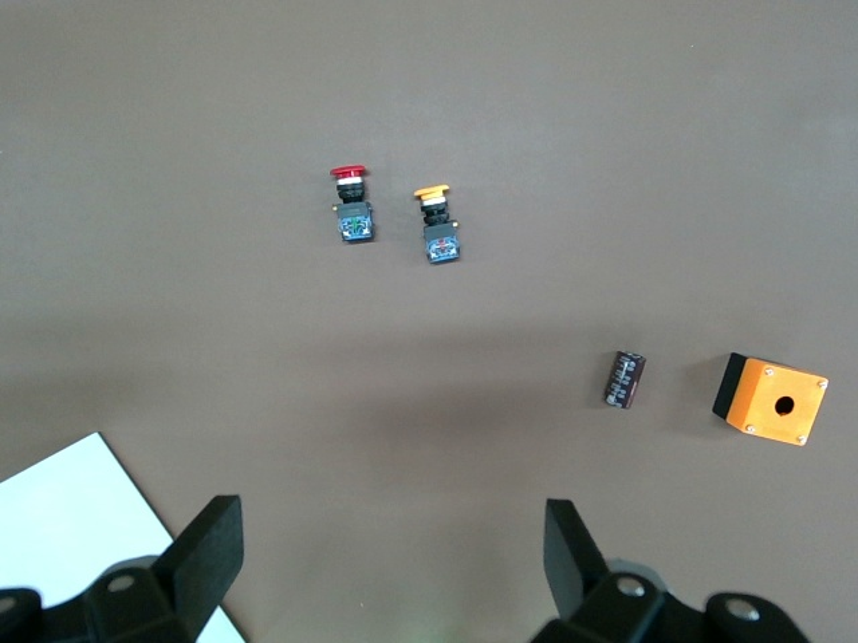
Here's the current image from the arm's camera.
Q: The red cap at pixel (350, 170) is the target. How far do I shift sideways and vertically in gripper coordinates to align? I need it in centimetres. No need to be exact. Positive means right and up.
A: (-7, 18)
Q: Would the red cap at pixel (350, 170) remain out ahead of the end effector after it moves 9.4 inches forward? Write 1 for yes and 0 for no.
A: 1
